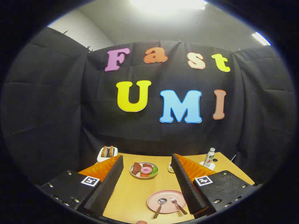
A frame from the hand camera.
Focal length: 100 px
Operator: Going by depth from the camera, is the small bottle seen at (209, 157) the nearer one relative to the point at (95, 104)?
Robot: Yes.
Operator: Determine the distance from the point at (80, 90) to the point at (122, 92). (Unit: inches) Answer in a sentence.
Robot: The distance of the point at (80, 90) from the point at (122, 92) is about 17.1 inches.
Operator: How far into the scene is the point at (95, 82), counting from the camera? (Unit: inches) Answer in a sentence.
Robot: The point at (95, 82) sits 32.2 inches from the camera.
